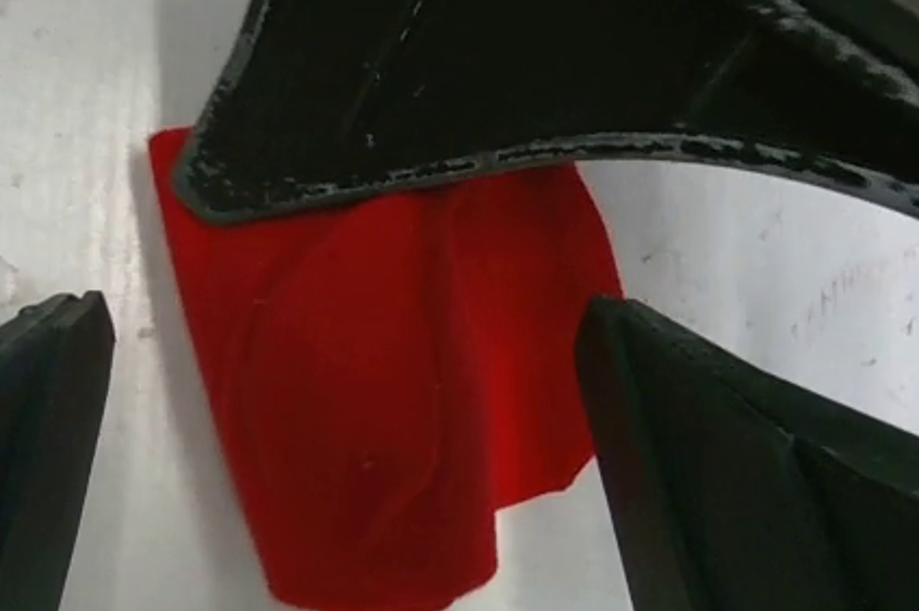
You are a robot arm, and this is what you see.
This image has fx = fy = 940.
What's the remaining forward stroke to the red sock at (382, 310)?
13 mm
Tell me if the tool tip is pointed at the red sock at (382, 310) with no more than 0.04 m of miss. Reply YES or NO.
YES
